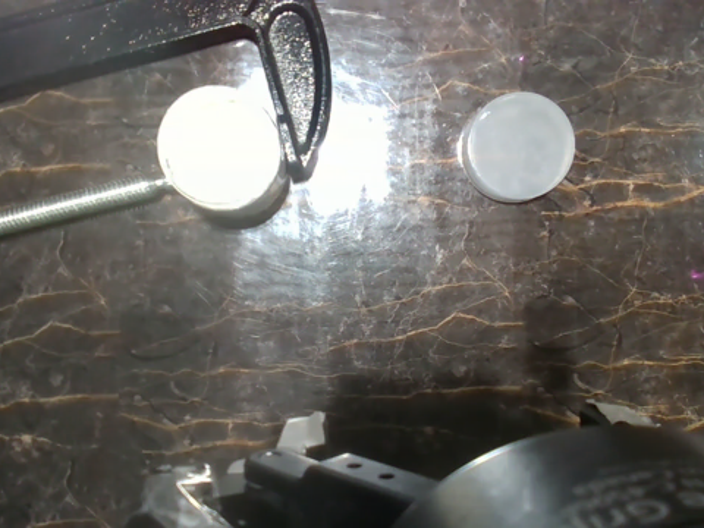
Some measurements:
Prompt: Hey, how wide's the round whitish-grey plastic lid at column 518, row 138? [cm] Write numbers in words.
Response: Seven centimetres.

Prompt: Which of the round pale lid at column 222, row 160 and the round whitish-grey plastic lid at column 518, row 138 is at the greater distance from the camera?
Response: The round whitish-grey plastic lid.

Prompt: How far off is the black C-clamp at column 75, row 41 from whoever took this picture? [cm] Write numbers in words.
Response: Forty-one centimetres.

